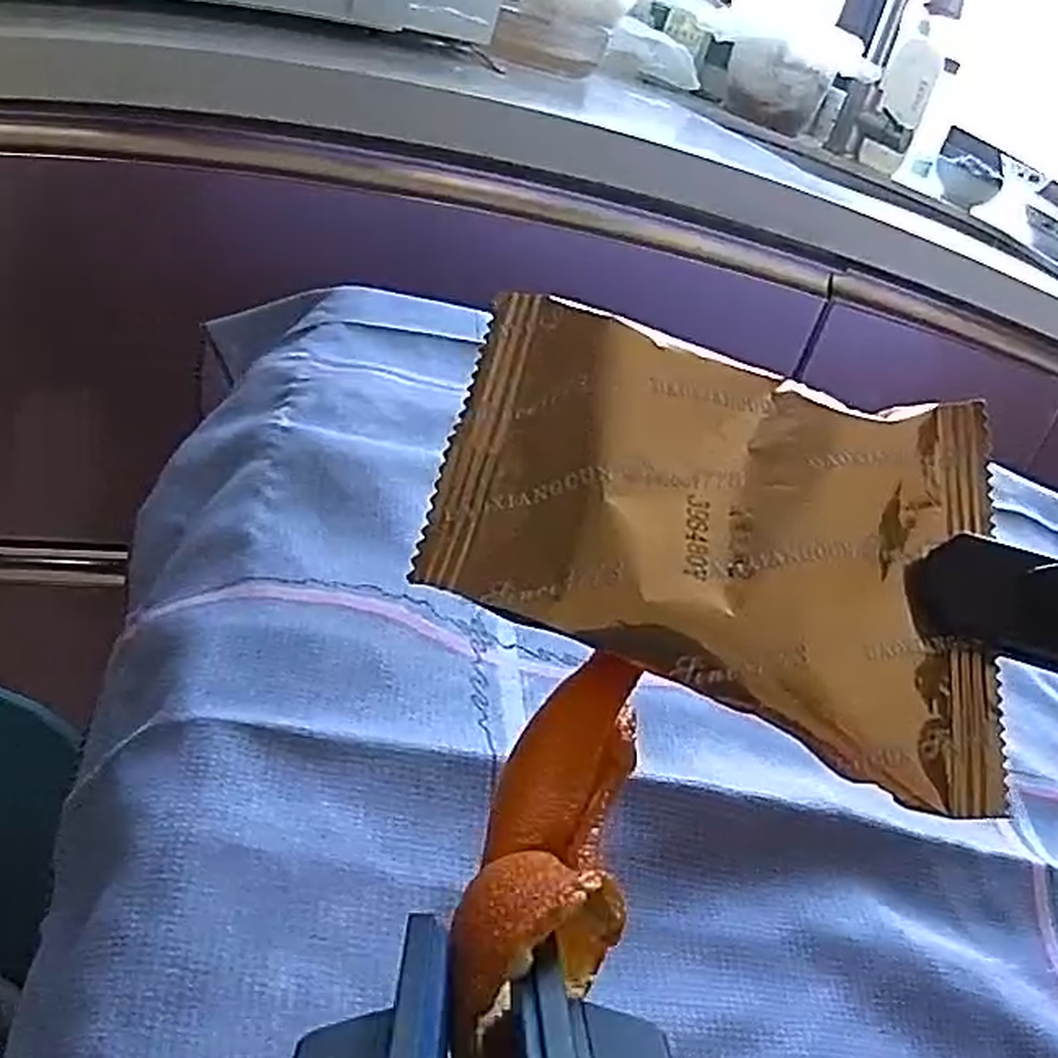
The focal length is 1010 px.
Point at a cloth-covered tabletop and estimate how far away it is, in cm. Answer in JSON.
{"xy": [789, 934], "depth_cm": 21.4}
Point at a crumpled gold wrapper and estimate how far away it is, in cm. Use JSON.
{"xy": [724, 542], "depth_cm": 19.7}
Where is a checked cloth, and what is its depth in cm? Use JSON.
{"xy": [871, 967], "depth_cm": 21.4}
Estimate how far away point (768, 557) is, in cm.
18.9
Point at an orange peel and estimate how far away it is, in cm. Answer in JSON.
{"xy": [544, 836], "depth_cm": 12.7}
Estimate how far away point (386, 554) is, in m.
0.275
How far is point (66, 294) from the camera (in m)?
0.571
